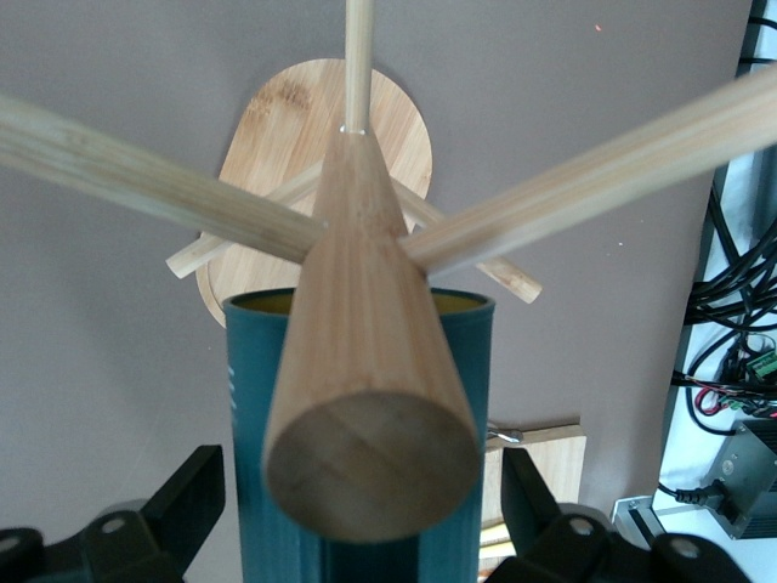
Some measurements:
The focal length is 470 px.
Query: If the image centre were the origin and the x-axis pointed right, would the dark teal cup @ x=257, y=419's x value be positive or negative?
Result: negative
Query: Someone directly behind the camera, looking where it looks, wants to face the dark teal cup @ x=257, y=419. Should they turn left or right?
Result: left
